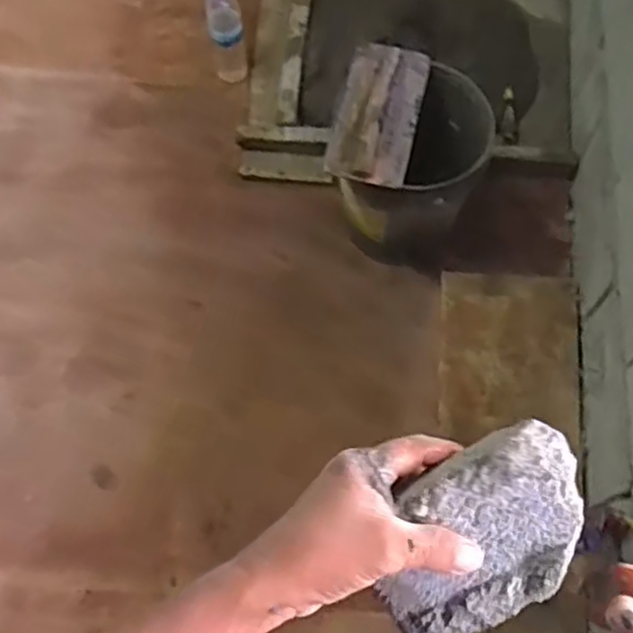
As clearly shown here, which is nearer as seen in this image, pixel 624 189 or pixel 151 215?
pixel 624 189

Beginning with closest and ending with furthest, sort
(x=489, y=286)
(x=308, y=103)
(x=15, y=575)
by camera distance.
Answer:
(x=15, y=575) → (x=489, y=286) → (x=308, y=103)

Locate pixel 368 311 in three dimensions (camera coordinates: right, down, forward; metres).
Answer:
(0.112, -0.010, 1.486)

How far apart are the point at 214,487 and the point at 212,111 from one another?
0.90 metres

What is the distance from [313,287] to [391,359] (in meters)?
0.22

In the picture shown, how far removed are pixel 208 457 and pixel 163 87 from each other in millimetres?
912

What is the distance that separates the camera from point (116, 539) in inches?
53.00

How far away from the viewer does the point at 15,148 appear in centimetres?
172.4

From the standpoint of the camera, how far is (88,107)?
1.69m

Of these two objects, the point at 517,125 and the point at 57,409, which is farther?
the point at 517,125

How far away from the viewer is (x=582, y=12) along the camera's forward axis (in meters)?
1.76

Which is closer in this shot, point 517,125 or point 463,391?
point 463,391

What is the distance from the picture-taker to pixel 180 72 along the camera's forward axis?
5.776ft

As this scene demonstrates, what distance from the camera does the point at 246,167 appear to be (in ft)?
5.49

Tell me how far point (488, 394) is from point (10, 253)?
1.09 m

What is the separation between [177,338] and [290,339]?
0.747 ft

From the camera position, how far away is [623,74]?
1427 millimetres

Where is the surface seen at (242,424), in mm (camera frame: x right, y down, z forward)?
(-149, 221, 1407)

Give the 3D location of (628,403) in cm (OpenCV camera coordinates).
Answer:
(56.9, 15.9, 123.1)

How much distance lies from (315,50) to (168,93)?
0.38 m

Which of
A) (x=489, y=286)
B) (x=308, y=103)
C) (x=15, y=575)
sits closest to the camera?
(x=15, y=575)

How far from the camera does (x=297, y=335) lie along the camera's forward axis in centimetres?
144.9

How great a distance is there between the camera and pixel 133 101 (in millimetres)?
1712
